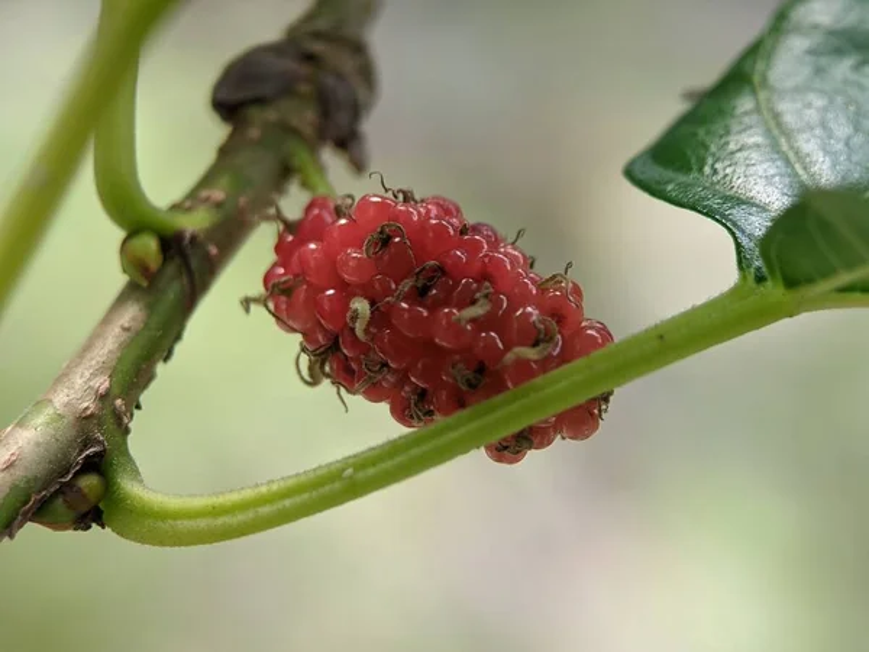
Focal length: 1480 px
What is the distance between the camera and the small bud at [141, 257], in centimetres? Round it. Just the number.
8
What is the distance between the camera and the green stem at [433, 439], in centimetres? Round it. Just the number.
7
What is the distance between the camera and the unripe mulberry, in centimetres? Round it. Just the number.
7
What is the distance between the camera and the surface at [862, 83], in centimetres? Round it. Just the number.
9
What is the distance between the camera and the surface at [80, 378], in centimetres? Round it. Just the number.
7
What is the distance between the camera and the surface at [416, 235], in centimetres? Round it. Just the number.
7
